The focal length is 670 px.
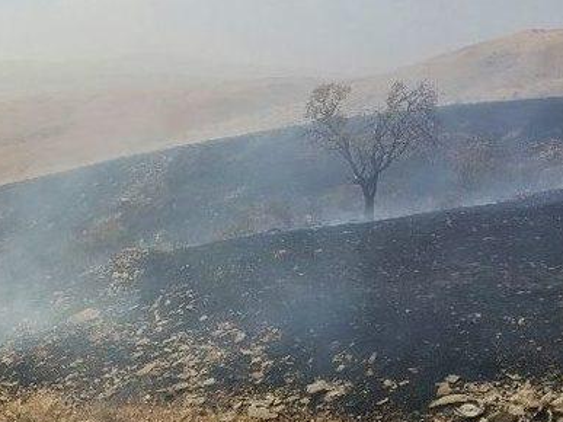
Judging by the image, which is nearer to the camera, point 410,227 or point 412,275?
point 412,275

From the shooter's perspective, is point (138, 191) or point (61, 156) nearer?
point (138, 191)

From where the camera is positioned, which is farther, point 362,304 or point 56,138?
point 56,138

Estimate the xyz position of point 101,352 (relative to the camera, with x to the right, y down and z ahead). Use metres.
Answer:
(-5.08, 3.99, 18.48)

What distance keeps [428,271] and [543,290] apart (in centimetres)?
347

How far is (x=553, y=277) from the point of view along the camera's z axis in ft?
57.6

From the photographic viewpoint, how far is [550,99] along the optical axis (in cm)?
4412

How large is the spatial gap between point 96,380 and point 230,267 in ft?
21.5

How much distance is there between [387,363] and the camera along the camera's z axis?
1488 centimetres

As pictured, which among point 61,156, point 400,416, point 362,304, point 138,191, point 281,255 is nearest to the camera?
point 400,416

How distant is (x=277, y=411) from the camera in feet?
46.1

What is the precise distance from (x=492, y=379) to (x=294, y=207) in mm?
22373

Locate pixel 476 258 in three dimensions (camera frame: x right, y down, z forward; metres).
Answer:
(5.70, 1.39, 19.83)

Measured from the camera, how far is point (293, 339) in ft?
55.5

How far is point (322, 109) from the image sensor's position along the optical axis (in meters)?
30.8

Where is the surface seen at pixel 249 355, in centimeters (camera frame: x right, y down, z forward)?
(-81, 362, 1662)

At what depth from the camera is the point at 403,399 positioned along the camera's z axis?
44.3ft

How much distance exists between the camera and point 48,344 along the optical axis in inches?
783

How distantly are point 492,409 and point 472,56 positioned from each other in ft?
225

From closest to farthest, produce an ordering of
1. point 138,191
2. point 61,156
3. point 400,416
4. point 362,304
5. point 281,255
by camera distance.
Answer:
1. point 400,416
2. point 362,304
3. point 281,255
4. point 138,191
5. point 61,156

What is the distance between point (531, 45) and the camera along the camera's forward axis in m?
72.3

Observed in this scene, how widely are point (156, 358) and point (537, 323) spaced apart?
943 centimetres

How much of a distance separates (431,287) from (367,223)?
23.1 feet
